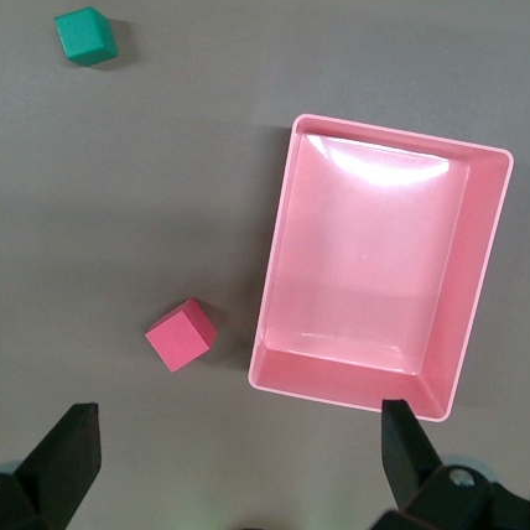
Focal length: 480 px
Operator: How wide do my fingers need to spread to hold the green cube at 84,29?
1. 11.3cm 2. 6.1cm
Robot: 2
